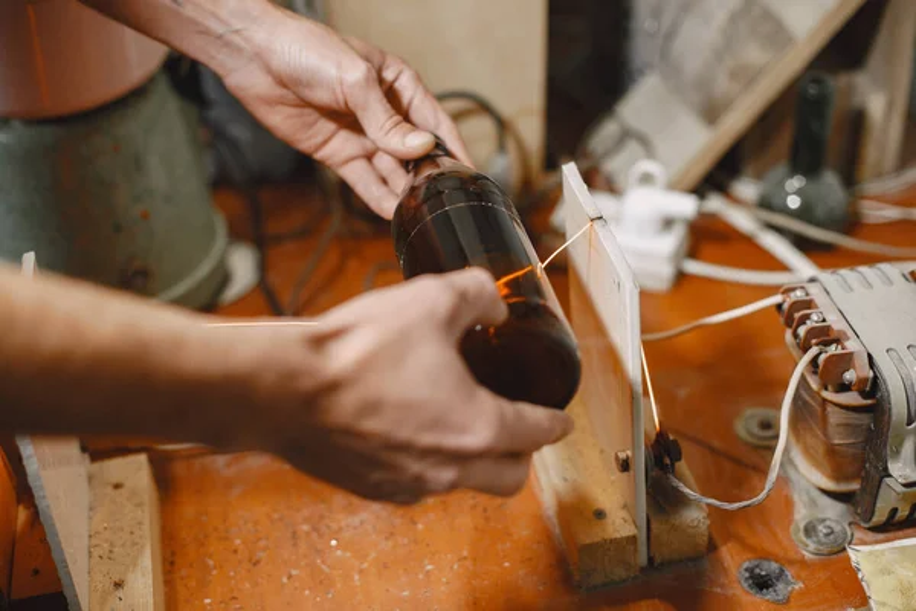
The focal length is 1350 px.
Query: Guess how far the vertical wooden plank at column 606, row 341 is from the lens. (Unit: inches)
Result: about 29.8 inches
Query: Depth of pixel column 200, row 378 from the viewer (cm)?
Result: about 57.2 centimetres
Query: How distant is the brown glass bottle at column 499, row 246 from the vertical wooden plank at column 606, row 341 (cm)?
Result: about 9.7 centimetres
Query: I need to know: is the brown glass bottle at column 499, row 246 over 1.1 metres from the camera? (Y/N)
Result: N
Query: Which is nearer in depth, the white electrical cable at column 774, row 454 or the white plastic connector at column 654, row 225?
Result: the white electrical cable
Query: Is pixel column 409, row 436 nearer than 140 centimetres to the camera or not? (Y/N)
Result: Y
